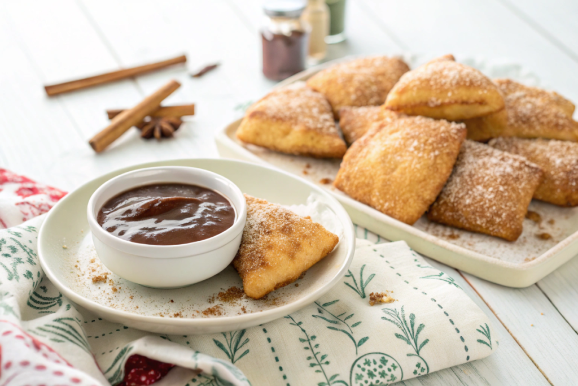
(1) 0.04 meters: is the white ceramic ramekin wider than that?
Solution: Yes.
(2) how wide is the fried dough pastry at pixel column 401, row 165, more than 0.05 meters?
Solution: Yes.
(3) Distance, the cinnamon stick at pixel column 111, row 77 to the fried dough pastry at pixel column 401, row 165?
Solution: 0.339 meters.
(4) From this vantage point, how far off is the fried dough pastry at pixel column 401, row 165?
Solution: 0.575 meters.
